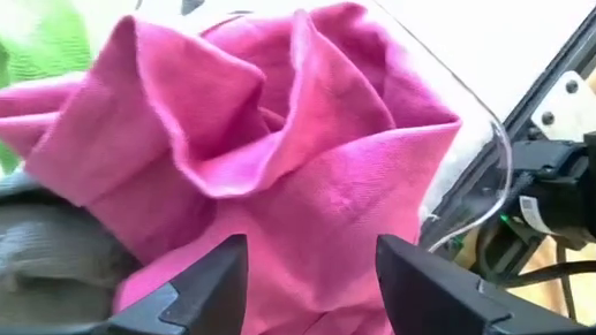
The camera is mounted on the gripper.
Query: In a sideways sweep starting at the far right edge of the camera view, does the gripper line up with the white tag @ x=529, y=202 before or after its current spot?
Result: Before
Query: Would a gripper entering from the right border of the photo reach the grey towel @ x=16, y=263 sooner than one entering from the left border?
Result: No
Query: Turning the camera which way, left or right, would fail to move the white tag @ x=529, y=202 toward the centre of the frame?
Result: Left
Query: Which way should I slide the crop box to centre the grey towel @ x=16, y=263, right or left?
Result: Left
